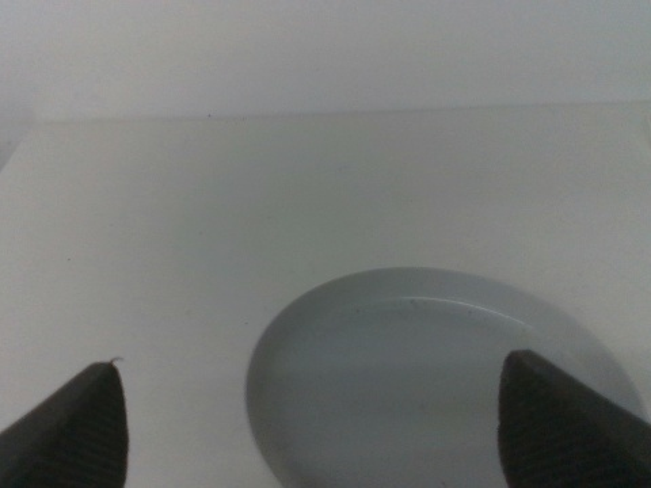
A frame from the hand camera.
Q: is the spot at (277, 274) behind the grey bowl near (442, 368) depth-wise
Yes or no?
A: yes
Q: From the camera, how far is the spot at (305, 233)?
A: around 43.3 centimetres
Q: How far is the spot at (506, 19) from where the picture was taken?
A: around 58.3 centimetres
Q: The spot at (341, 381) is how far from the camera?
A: around 31.6 centimetres
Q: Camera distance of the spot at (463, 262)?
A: around 40.6 centimetres
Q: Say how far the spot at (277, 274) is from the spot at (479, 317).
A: around 12.7 centimetres
